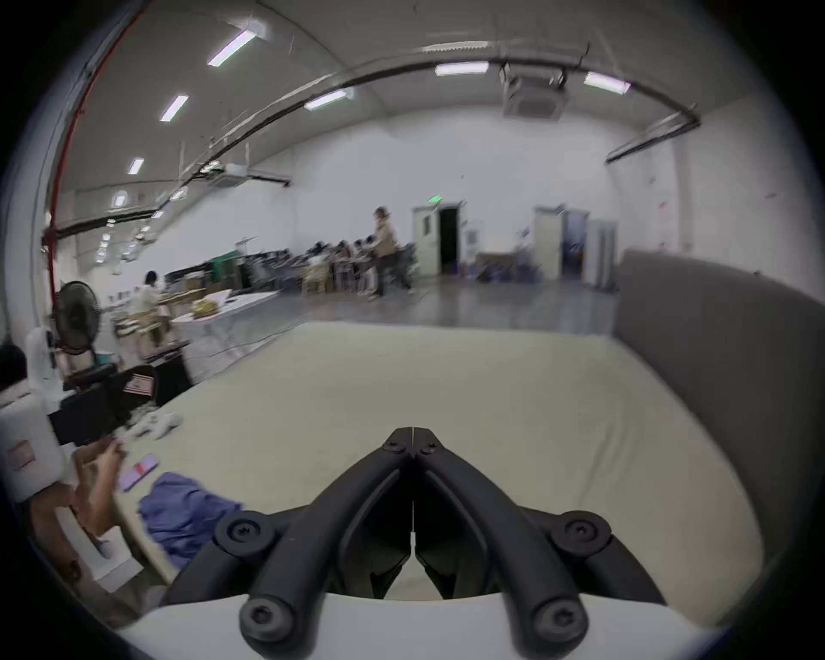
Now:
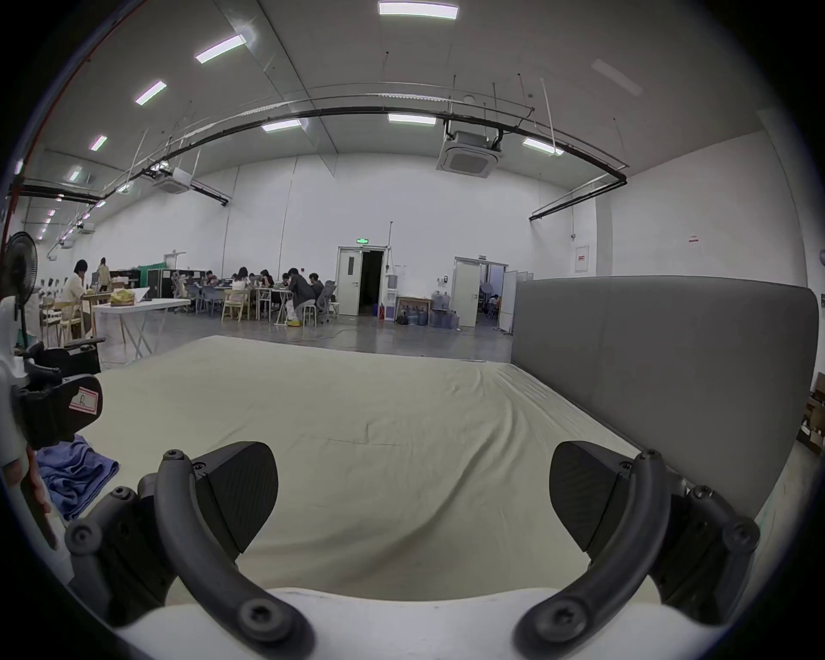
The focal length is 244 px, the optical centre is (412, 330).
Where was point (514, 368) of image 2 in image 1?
[615, 345]
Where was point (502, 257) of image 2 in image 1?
[581, 203]
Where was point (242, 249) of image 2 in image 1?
[312, 223]
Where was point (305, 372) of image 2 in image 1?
[415, 362]
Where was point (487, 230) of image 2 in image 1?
[563, 177]
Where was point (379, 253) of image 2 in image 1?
[454, 210]
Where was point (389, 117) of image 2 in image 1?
[437, 72]
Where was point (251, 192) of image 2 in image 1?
[310, 168]
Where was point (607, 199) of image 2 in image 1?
[683, 141]
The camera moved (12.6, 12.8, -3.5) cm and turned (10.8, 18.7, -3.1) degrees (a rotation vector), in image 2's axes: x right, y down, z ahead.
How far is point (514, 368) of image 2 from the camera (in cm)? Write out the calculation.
Same point in image 1: (615, 345)
Lens distortion: too large to triangulate
Depth ≈ 127.8 cm
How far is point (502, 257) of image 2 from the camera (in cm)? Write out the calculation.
Same point in image 1: (581, 203)
Lens distortion: too large to triangulate
Depth ≈ 732.9 cm
